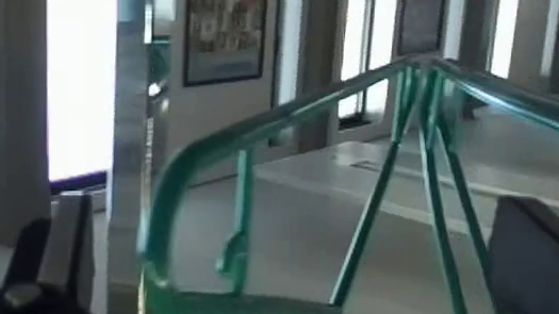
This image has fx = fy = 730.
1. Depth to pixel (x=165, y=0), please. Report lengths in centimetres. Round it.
40 centimetres
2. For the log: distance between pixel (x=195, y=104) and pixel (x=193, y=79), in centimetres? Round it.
19 centimetres
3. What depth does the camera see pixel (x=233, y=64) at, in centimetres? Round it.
545 centimetres
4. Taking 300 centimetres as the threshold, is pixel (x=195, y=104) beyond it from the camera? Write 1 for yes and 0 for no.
1
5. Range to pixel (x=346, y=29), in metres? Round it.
6.22 metres
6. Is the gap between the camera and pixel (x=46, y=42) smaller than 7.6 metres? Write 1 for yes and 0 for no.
1
